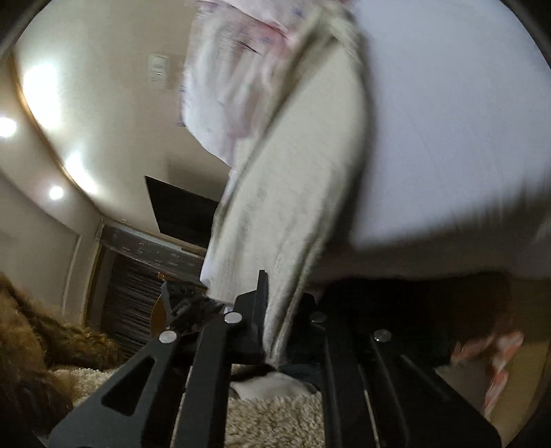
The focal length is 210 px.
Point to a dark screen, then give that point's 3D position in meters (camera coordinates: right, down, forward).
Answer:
[183, 210], at (-0.642, -0.111, 1.394)

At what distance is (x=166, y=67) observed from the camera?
582mm

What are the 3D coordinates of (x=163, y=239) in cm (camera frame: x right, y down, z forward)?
(-178.4, 21.1, 306.9)

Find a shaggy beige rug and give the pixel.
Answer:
(276,417)

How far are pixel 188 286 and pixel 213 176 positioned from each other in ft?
2.976

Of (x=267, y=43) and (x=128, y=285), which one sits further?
(x=128, y=285)

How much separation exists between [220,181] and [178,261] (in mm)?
2359

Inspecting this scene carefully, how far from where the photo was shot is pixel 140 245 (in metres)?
2.991

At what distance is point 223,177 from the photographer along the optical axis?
1246mm

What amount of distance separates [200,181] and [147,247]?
2.410m

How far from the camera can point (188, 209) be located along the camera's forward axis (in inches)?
52.85

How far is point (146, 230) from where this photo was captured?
2.887 meters

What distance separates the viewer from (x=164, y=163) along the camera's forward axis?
1.208 meters

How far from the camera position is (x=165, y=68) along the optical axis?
587mm

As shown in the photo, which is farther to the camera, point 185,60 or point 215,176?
point 215,176

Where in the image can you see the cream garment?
(293, 193)

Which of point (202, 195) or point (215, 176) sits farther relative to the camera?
point (202, 195)

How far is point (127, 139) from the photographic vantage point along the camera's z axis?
1026 mm

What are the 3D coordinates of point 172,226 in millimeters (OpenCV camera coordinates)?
(-931, 1, 1789)

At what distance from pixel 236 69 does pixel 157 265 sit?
3385 millimetres

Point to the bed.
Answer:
(448, 121)
